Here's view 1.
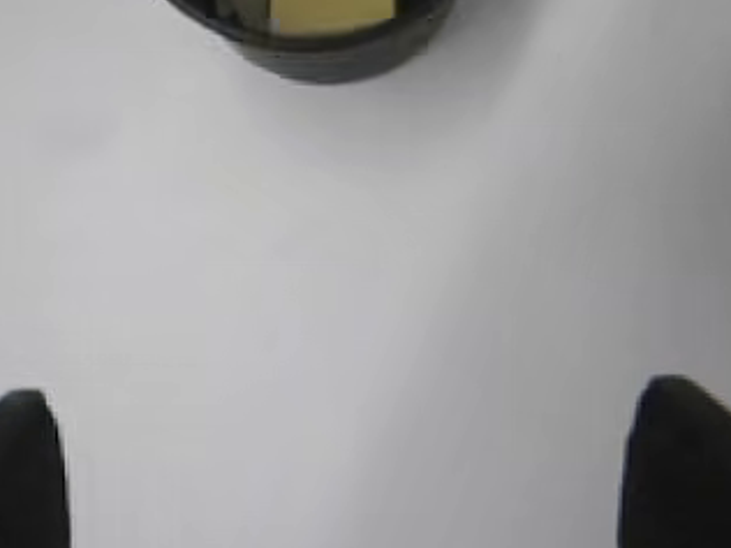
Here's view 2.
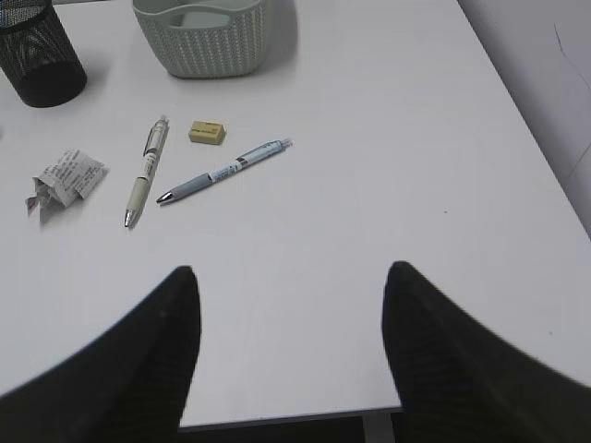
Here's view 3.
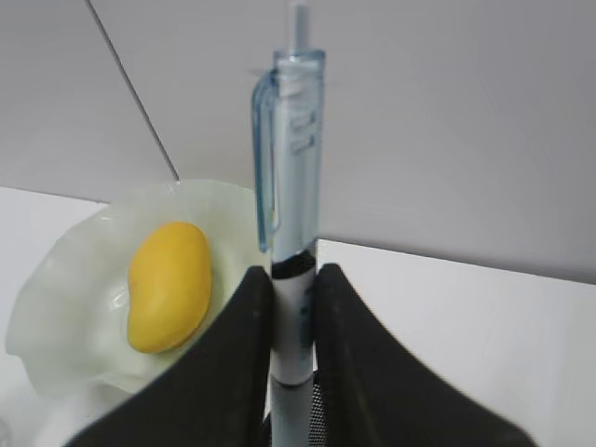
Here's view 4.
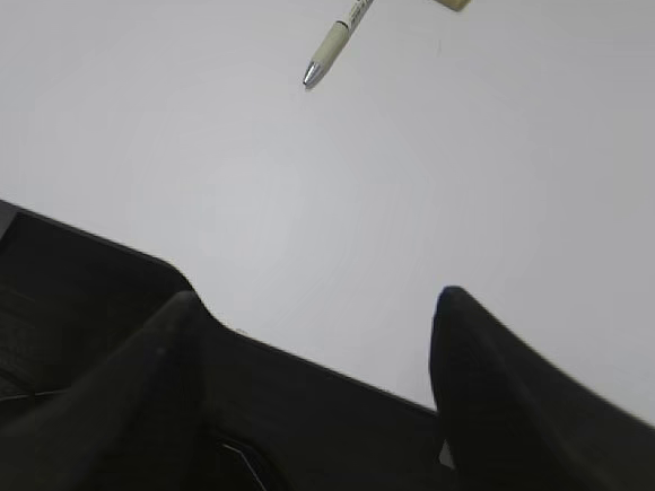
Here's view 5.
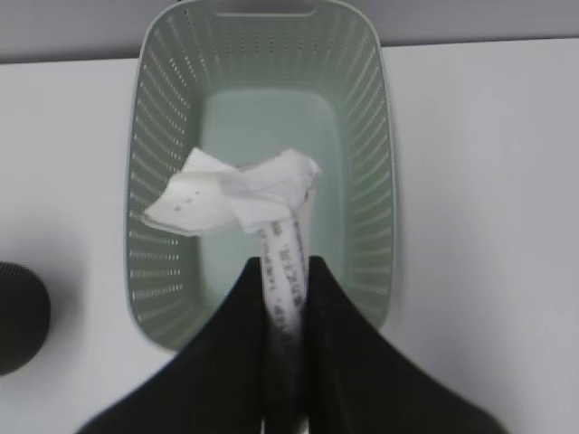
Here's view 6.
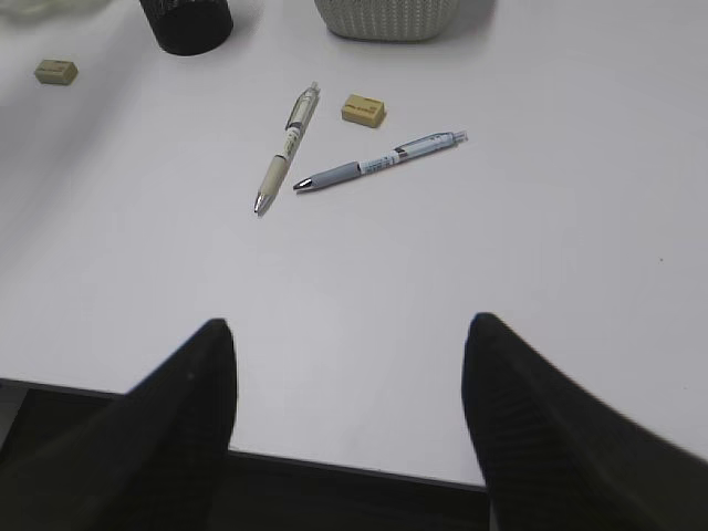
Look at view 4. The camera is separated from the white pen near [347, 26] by 37.9 cm.
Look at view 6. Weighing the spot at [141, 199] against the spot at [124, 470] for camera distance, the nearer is the spot at [124, 470].
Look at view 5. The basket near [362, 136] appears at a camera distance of 31.1 cm.
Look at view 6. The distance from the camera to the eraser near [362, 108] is 45.0 cm.
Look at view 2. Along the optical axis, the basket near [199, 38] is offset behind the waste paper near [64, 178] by 7.4 cm.
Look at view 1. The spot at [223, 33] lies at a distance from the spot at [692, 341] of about 16.6 cm.
